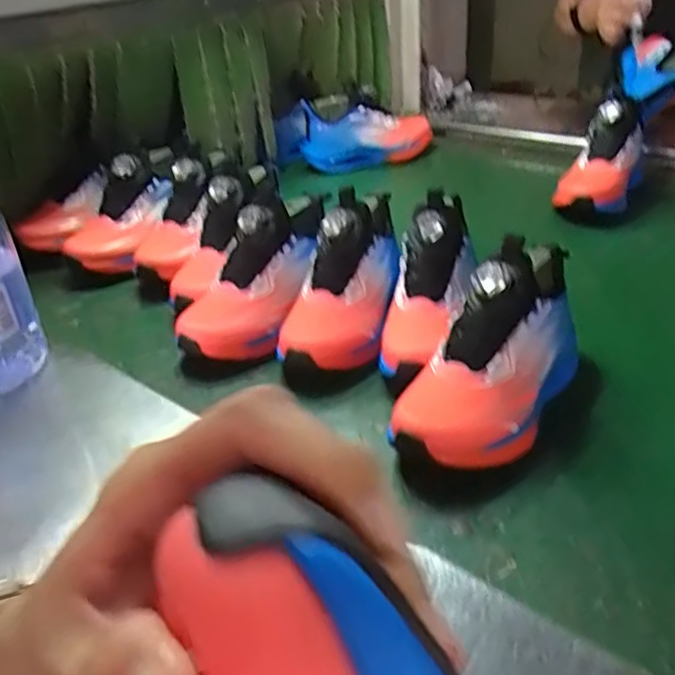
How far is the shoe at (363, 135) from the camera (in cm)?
109.6
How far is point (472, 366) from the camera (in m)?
0.459
